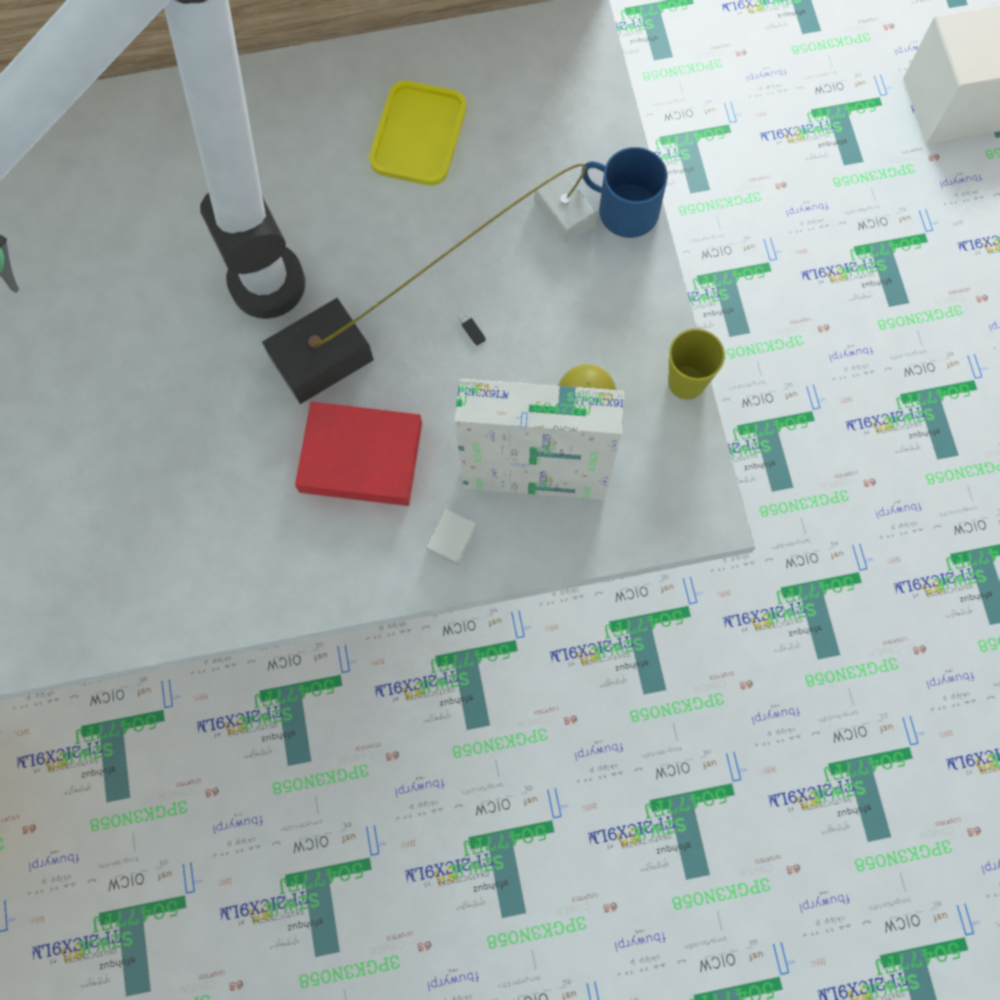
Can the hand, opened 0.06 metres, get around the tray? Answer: no
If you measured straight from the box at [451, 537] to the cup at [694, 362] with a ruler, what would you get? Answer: around 0.43 metres
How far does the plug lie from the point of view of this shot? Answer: around 1.72 metres
